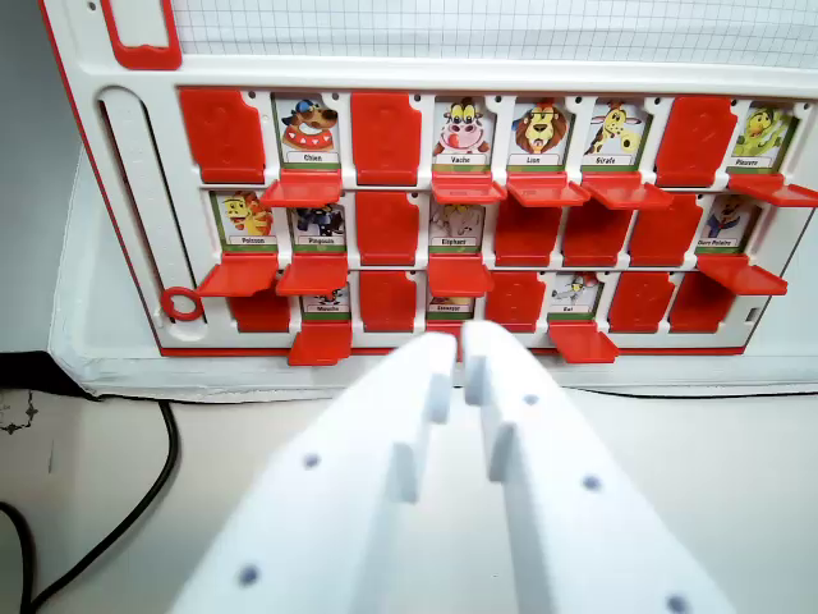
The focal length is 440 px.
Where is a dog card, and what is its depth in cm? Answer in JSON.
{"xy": [304, 122], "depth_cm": 18.2}
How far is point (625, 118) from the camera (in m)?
0.183
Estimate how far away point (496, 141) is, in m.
0.185
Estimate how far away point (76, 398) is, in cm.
24.8
